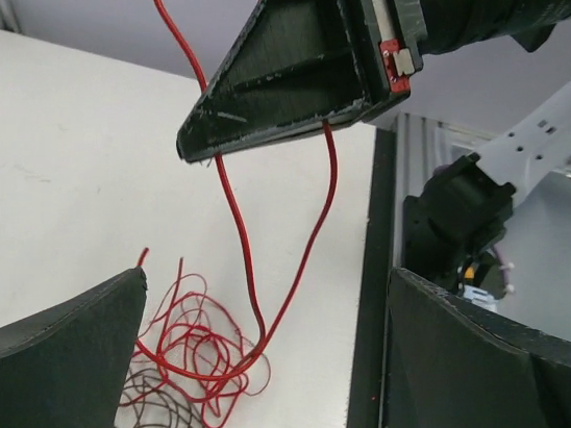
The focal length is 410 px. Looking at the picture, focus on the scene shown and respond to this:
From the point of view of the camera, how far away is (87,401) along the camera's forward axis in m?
0.10

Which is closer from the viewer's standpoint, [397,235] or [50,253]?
[50,253]

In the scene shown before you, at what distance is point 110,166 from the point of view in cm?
54.2

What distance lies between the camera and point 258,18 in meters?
0.17

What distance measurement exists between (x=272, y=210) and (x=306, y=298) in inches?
5.15

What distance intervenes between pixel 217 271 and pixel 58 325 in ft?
1.25

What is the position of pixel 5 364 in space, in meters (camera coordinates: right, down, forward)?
(-0.049, 0.027, 0.068)

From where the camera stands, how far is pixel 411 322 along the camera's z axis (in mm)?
127

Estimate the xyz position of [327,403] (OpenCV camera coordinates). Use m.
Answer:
(0.041, 0.186, 0.394)

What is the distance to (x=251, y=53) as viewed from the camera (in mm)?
174

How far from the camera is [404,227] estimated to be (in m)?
0.55

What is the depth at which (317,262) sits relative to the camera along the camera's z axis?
49.9 cm

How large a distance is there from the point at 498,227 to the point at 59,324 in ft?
1.40

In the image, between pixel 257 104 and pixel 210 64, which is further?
pixel 210 64

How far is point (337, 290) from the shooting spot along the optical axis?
0.48 metres

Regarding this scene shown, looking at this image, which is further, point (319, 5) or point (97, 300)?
point (319, 5)

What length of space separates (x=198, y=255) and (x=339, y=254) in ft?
0.57

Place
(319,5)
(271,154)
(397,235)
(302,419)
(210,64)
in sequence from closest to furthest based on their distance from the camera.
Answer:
(319,5)
(302,419)
(397,235)
(271,154)
(210,64)

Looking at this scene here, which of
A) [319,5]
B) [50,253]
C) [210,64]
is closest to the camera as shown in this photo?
[319,5]

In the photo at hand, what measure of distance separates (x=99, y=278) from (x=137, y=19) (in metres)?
0.48

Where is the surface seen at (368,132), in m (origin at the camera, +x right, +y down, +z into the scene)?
(0.136, -0.133, 0.683)

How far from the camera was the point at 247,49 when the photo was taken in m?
0.17
